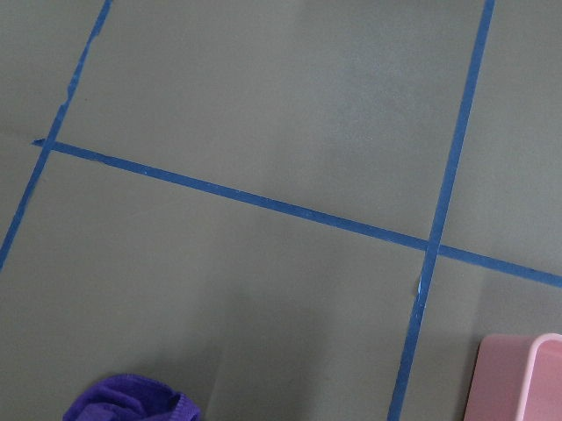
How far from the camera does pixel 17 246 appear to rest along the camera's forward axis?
40.7 centimetres

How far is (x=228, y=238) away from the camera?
1.289ft

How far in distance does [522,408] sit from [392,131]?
10.03 inches

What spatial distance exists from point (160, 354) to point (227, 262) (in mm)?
105

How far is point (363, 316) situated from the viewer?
370mm

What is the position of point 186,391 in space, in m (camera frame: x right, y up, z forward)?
(-0.087, -0.166, 0.369)

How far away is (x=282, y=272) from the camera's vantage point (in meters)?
0.383

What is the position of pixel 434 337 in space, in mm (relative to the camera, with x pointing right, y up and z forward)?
(136, -114, 362)

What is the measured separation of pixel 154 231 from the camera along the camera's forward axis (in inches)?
15.72

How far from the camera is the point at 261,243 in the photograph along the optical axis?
390 millimetres

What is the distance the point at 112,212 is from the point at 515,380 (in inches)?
14.51

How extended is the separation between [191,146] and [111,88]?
112 mm

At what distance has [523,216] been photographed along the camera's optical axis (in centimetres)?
37.6

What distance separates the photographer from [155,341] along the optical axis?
1.245 ft

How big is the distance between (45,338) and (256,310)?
205 millimetres

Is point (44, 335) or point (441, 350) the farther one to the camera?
point (44, 335)

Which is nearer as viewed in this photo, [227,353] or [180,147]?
[227,353]

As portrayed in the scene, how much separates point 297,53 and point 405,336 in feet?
0.983

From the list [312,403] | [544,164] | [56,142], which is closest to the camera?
[312,403]

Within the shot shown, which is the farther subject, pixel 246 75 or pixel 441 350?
pixel 246 75

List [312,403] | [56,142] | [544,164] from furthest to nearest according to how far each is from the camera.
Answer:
[56,142] → [544,164] → [312,403]

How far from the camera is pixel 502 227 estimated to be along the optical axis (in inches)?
14.80

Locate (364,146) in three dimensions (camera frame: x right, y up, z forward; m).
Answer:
(0.082, 0.062, 0.400)
